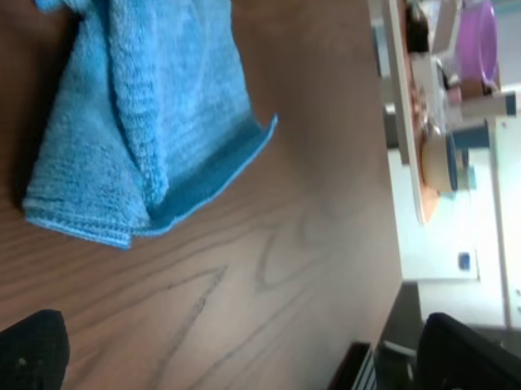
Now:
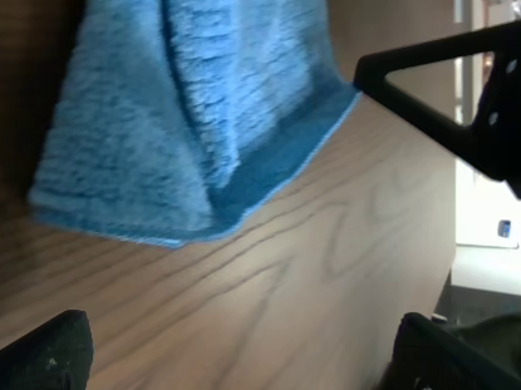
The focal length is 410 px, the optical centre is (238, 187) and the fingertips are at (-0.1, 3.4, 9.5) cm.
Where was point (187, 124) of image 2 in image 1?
[130, 158]
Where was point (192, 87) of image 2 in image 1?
[131, 132]
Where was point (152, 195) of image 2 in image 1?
[103, 201]
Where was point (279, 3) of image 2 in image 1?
[200, 73]
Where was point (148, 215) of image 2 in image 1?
[101, 213]
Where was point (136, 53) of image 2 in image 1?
[91, 112]
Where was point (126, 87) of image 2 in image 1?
[84, 133]
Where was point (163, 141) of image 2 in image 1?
[111, 167]
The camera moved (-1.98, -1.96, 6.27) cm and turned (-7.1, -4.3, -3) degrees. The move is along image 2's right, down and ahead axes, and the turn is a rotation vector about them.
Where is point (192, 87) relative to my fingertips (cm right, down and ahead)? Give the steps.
In image 1: (131, 132)
Lens distortion: small
Corrected for the turn = (131, 132) rotated by (7.1, 4.3, 3) degrees = (165, 76)
Shift in x = 165 − 192 = -27 px
Pixels from centre = 165 − 238 = -73 px
Depth = (focal length × move right − pixels from centre × move ahead) / shift = (410 × (-1.98) − (-73) × 6.27) / (-27) = (-811.8 − (-457.71)) / (-27) = -354.09 / (-27) = 13.1 cm
Right of the camera = (x − centre x) × depth / focal length = (192 − 238) × 13.1 / 410 = -1.5 cm
Down from the camera = (y − centre y) × depth / focal length = (87 − 187) × 13.1 / 410 = -3.2 cm
Offset = (right, down, depth) − fingertips = (-1.5, -3.2, 13.1) − (-0.1, 3.4, 9.5) = (-1.4, -6.6, 3.6) cm
Is that point where the fingertips would close? no
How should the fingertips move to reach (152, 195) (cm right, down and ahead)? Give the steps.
In image 1: (103, 201)
Lens distortion: small
Corrected for the turn = (103, 201) rotated by (7.1, 4.3, 3) degrees = (137, 144)
Shift in y = 144 − 195 = -51 px
Pixels from centre = 144 − 187 = -43 px
Depth = (focal length × move down − pixels from centre × move ahead) / shift = (410 × (-1.96) − (-43) × 6.27) / (-51) = (-803.6 − (-269.61)) / (-51) = -533.99 / (-51) = 10.5 cm
Right of the camera = (x − centre x) × depth / focal length = (152 − 238) × 10.5 / 410 = -2.2 cm
Down from the camera = (y − centre y) × depth / focal length = (195 − 187) × 10.5 / 410 = 0.2 cm
Offset = (right, down, depth) − fingertips = (-2.2, 0.2, 10.5) − (-0.1, 3.4, 9.5) = (-2.1, -3.2, 1.0) cm
Is that point where the fingertips would close? no
